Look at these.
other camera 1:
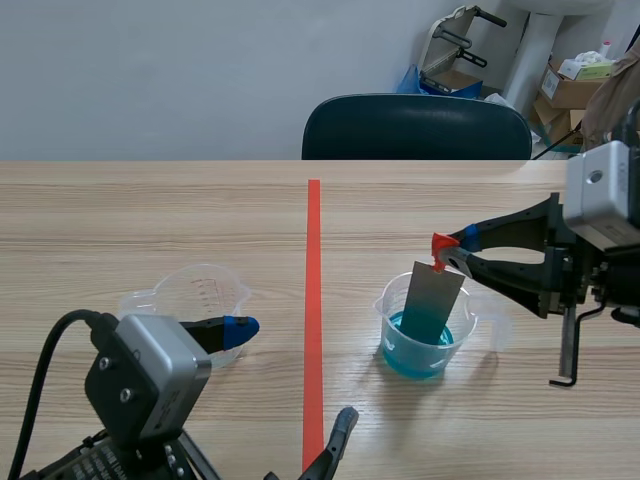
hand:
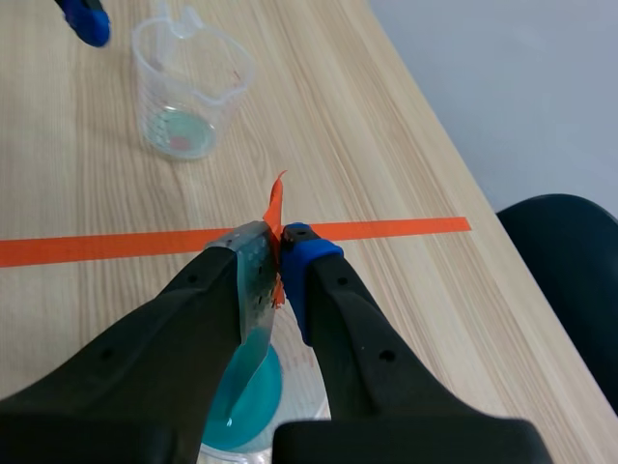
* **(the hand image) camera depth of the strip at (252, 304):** 0.117 metres.
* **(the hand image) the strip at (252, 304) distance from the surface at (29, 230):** 0.227 metres.
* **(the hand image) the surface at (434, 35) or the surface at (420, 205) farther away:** The surface at (434, 35).
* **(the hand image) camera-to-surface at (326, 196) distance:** 0.392 metres.
